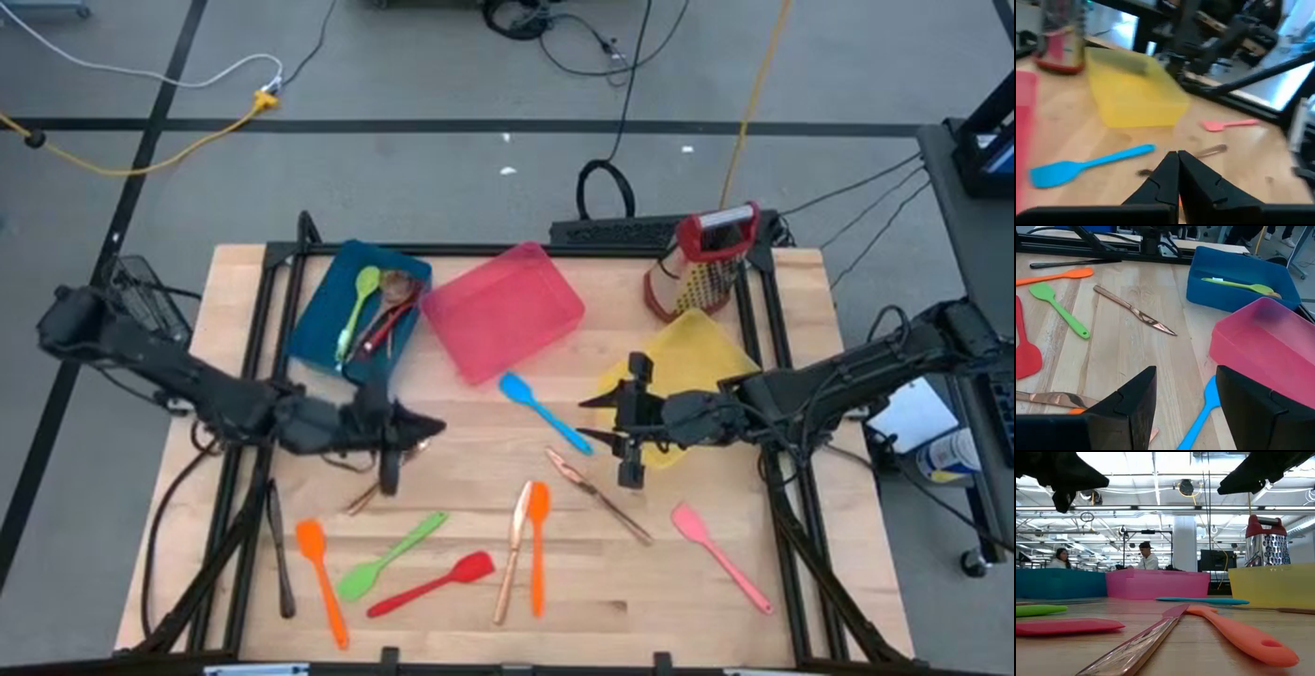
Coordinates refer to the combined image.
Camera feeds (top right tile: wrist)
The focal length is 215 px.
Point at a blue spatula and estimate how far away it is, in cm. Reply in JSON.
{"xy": [1088, 164], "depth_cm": 32.9}
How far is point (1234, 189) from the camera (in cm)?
6.7
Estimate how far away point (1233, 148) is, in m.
0.48
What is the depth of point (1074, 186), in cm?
29.7
